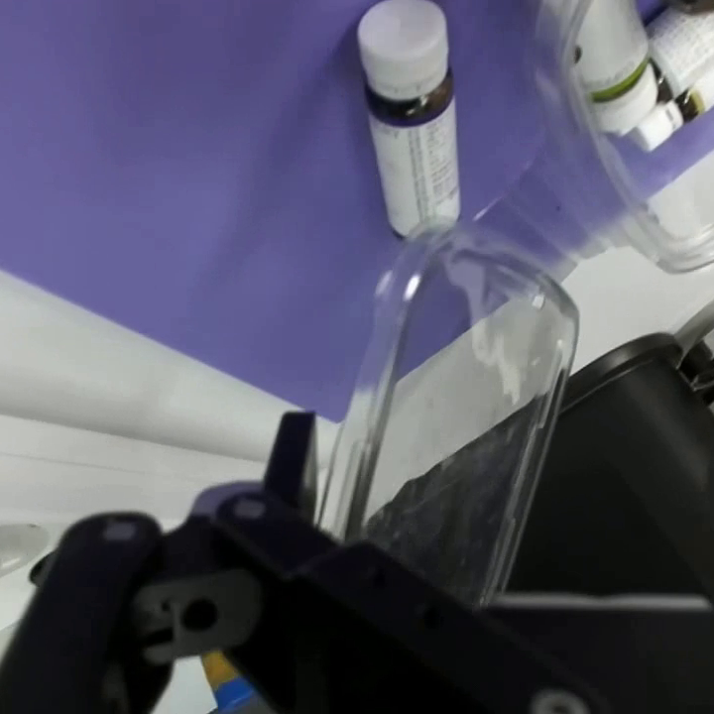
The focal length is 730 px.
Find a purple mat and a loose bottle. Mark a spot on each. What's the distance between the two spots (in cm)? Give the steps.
Purple mat: at (160, 198), depth ≈ 20.3 cm
Loose bottle: at (416, 148), depth ≈ 20.4 cm
Offset across the image ≈ 7.3 cm
Depth offset = 20.4 - 20.3 = 0.1 cm
Total distance = √(offset across the image² + depth offset²) = √(7.3² + 0.1²) = 7.3 cm
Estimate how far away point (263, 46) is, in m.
0.180
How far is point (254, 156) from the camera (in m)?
0.207
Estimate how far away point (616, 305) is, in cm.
43.6
